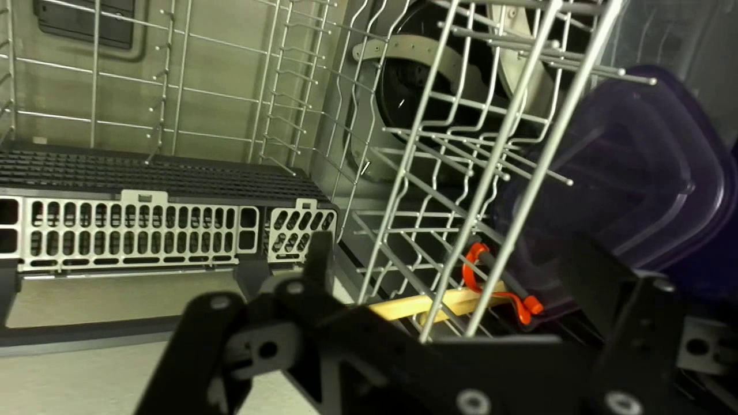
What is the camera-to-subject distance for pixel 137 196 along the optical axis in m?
0.425

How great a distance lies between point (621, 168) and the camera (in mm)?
313

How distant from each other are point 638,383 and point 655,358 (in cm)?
1.2

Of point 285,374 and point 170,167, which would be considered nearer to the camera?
point 285,374

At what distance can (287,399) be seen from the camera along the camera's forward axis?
32.2 centimetres

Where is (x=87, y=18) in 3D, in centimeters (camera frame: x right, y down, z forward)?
(-33.4, -22.3, 49.8)

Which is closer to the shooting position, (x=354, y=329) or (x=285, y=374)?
(x=354, y=329)

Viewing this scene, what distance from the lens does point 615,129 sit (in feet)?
1.050

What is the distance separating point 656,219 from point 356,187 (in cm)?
55.2

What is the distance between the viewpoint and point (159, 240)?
0.443m

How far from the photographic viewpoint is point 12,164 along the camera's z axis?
41.7 cm

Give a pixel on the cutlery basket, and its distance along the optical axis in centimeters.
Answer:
(145, 230), 43.1 centimeters

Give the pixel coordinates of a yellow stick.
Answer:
(415, 304)

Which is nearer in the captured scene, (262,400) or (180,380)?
(180,380)

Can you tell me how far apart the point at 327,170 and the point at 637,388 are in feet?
2.266

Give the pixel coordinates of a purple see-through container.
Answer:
(628, 161)

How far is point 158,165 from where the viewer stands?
513mm

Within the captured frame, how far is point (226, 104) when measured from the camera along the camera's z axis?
617 millimetres

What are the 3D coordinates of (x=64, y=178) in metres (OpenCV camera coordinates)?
(-0.305, -0.030, 0.420)

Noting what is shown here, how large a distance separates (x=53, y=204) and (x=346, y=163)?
0.451 metres
